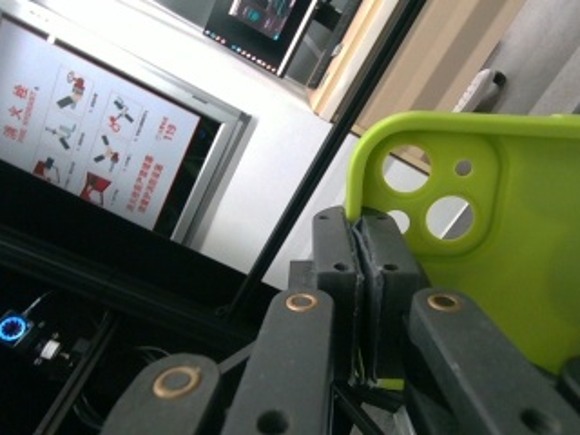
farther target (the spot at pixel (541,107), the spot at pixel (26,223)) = the spot at pixel (541,107)
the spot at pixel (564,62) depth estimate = 137.7cm
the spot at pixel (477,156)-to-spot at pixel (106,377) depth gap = 106.7cm
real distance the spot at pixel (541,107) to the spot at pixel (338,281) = 166.4cm
